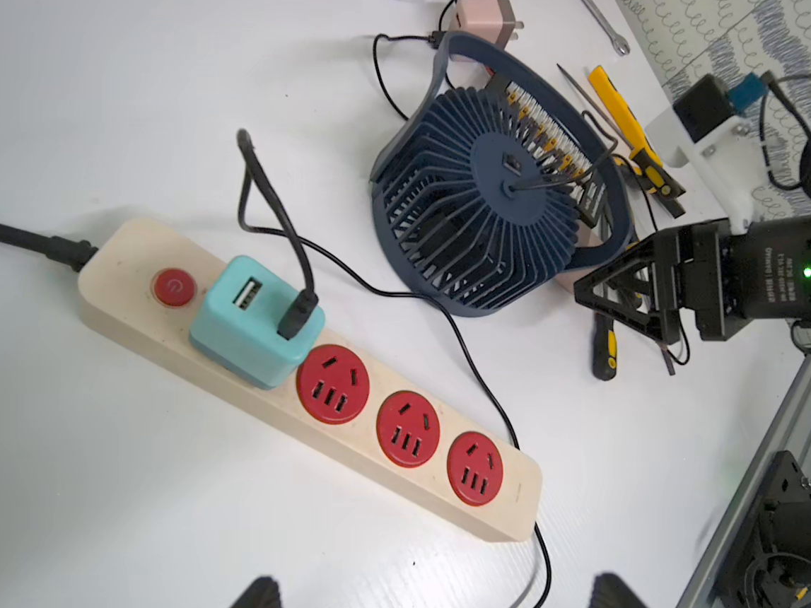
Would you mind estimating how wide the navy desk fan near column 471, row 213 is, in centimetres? About 14.8 cm.
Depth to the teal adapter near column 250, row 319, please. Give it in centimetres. About 17.3 cm.
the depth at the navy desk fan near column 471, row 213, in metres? About 0.276 m.
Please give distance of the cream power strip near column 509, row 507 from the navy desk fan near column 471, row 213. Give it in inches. About 6.2 in.
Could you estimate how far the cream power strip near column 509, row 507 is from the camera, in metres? About 0.265 m.
